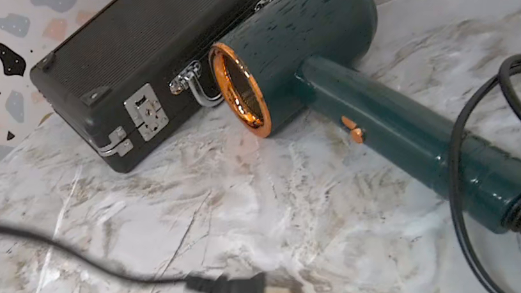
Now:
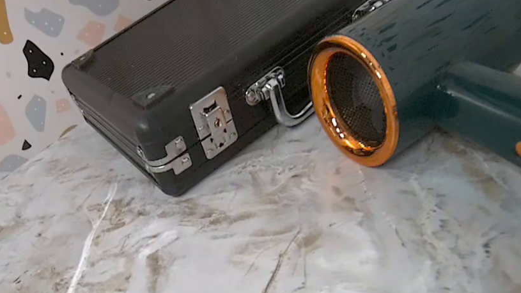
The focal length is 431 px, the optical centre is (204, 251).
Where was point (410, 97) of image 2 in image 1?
[275, 86]
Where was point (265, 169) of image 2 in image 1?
[191, 144]
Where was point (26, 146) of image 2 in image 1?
[10, 136]
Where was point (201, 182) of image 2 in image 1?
[144, 159]
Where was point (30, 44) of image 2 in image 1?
[2, 46]
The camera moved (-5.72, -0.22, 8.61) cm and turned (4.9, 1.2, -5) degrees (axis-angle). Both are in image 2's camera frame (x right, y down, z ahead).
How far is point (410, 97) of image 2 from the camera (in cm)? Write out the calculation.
Match in image 1: (275, 86)
Lens distortion: small, but non-square pixels can throw off triangulation
Depth by eye ≈ 22.4 cm
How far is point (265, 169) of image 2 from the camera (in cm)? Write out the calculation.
Match in image 1: (191, 144)
Lens distortion: small, but non-square pixels can throw off triangulation
Depth by eye ≈ 30.8 cm
